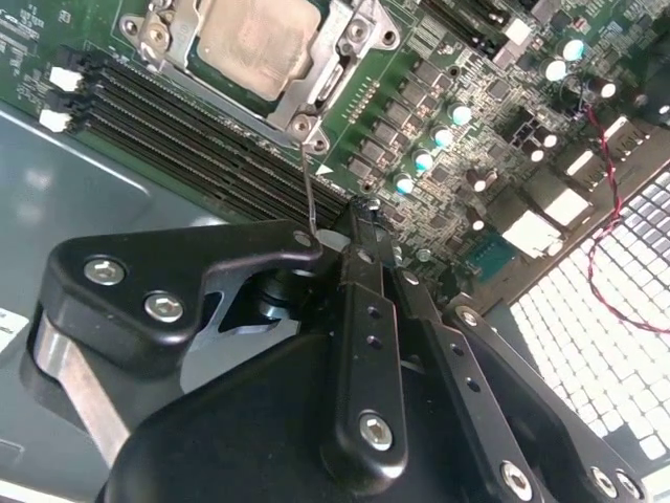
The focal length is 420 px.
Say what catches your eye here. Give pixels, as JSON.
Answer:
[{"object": "thin steel wire", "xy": [308, 193]}]

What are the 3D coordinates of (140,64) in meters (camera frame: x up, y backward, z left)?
(0.082, -0.182, 0.085)

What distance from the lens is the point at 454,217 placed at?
219 mm

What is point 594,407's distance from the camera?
14.5cm

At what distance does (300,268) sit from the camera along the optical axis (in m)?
0.106

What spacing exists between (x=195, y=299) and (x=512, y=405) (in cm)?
7.4

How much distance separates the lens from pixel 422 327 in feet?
0.320

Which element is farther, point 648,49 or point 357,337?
point 648,49

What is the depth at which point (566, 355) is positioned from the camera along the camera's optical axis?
0.540 feet

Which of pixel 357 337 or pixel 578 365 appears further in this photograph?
pixel 578 365

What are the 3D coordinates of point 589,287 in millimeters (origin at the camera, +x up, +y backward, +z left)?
(-16, -170, -106)

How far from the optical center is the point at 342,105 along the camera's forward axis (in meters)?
0.190

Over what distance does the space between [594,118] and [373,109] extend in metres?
0.098

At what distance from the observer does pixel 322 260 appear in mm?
115

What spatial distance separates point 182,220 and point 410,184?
115 mm

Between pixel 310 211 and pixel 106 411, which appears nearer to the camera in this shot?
pixel 106 411

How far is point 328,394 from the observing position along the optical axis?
0.228 feet

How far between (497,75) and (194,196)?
0.156 metres
